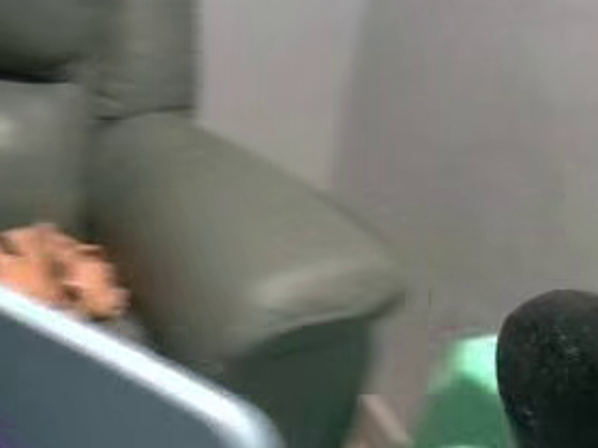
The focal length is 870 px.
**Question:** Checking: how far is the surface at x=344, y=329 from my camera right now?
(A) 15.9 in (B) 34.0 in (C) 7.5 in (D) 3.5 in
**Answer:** (B) 34.0 in

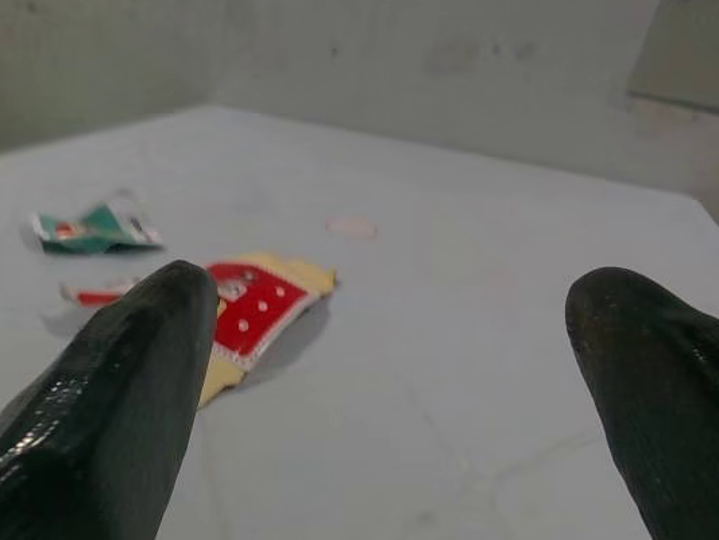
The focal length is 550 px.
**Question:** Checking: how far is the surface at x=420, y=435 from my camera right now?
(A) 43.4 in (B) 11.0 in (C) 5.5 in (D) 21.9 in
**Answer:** (B) 11.0 in

